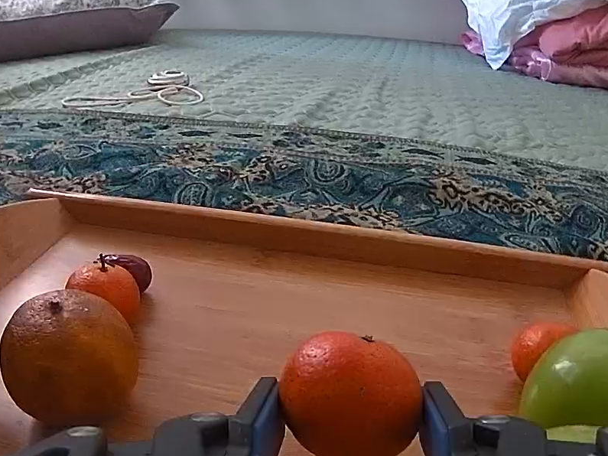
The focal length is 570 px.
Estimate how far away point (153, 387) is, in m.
0.21
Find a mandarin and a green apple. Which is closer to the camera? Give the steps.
Mandarin: pixel (350, 395), depth ≈ 12.5 cm
Green apple: pixel (600, 381), depth ≈ 16.4 cm
Compare the depths: 12.5 < 16.4
Closer to the camera: mandarin
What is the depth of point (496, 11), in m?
1.20
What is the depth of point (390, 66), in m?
1.10
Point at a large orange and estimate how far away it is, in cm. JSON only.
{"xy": [68, 356], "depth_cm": 16.8}
